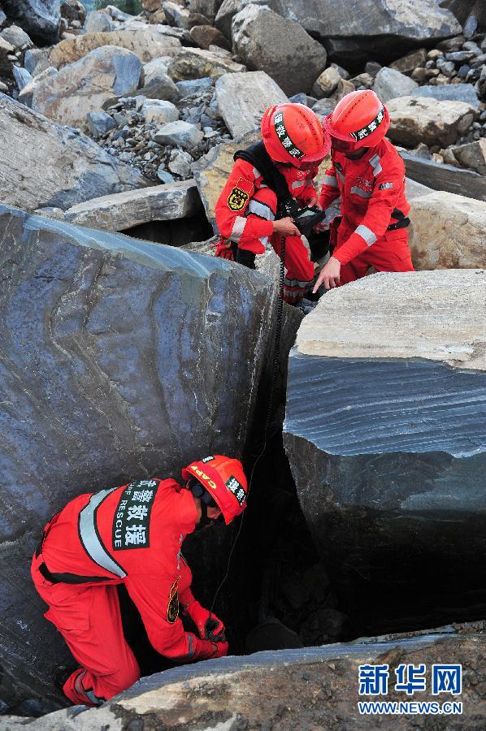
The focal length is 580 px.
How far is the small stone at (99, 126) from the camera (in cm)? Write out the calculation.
Edge pixels: (85, 124), (116, 124)
True size ≈ 32.6 cm
Size in pixels = 116 − 85 = 31 px
Depth = focal length × true size ÷ size in pixels = 580 × 32.6 ÷ 31 = 609.9 cm
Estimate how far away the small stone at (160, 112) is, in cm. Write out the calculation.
Edge pixels: (140, 110), (179, 114)
True size ≈ 40.2 cm
Size in pixels = √((179 − 140)² + (114 − 110)²) = 39 px
Depth = focal length × true size ÷ size in pixels = 580 × 40.2 ÷ 39 = 597.8 cm
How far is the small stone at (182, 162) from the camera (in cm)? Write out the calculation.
Edge pixels: (181, 149), (181, 179)
True size ≈ 27.4 cm
Size in pixels = 179 − 149 = 30 px
Depth = focal length × true size ÷ size in pixels = 580 × 27.4 ÷ 30 = 529.7 cm
